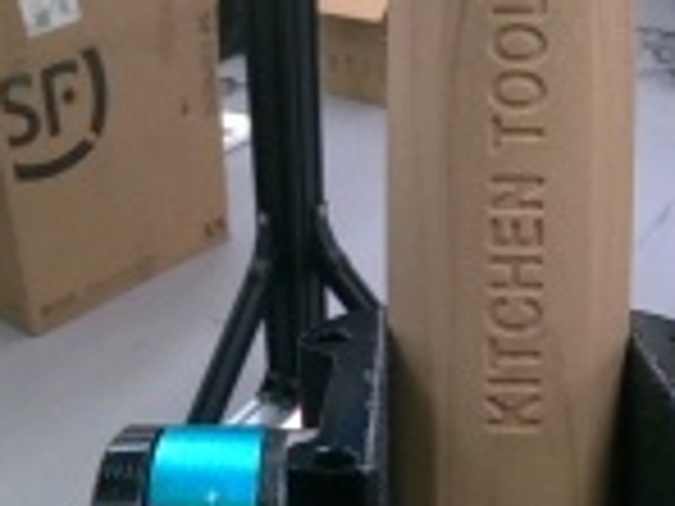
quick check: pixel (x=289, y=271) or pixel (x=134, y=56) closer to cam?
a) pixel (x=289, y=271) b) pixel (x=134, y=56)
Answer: a)
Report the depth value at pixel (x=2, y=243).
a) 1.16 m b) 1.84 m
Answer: b)
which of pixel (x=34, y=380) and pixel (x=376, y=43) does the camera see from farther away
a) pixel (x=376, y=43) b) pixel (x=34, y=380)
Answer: a)
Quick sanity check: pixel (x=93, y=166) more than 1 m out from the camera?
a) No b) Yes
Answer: b)
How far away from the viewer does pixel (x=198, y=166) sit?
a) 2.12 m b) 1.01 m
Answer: a)
